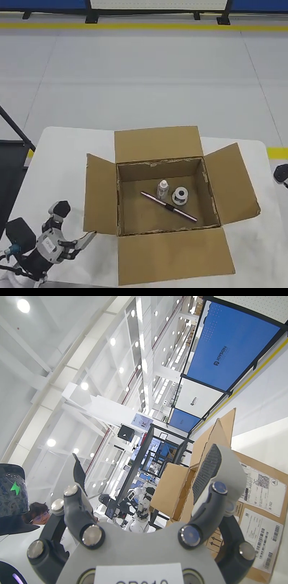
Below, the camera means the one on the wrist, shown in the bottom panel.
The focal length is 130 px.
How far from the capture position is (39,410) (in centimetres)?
382.4

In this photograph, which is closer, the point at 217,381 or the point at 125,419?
the point at 217,381

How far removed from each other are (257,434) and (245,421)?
1.712 meters

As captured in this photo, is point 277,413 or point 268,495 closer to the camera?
point 268,495

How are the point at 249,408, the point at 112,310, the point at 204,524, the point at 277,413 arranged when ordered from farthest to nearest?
1. the point at 112,310
2. the point at 249,408
3. the point at 277,413
4. the point at 204,524

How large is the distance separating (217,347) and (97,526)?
288.3cm

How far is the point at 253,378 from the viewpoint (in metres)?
2.057

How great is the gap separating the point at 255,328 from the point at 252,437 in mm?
2192

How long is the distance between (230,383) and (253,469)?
308.6cm

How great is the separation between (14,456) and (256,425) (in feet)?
18.546

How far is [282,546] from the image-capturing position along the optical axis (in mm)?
224

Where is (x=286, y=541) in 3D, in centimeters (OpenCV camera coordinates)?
(27.8, 19.9, 22.1)

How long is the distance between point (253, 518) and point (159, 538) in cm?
34.1

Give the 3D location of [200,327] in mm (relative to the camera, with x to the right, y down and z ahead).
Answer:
(881, -1762, 1924)

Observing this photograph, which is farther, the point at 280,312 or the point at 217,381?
the point at 217,381

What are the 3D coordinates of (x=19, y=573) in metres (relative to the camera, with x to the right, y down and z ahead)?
(-0.316, 0.337, 0.299)

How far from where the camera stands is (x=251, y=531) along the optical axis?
0.861 feet

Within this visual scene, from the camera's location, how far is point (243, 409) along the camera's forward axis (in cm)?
200.0

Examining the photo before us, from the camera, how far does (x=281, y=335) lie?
4.855 ft

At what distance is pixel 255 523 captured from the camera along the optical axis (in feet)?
0.879

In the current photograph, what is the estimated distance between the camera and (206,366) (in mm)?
2536

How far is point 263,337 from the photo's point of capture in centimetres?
163.4

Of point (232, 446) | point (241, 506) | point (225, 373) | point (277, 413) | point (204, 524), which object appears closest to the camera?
point (204, 524)
